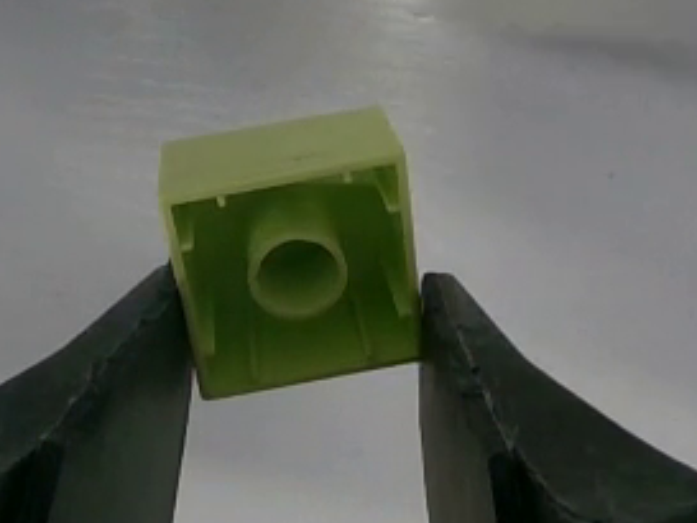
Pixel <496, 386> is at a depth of 3.9 in.
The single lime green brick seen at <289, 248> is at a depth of 5.4 in.
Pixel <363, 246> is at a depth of 5.4 in.
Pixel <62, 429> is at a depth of 3.4 in.
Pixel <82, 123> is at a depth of 9.2 in.
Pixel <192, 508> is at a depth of 11.8 in.
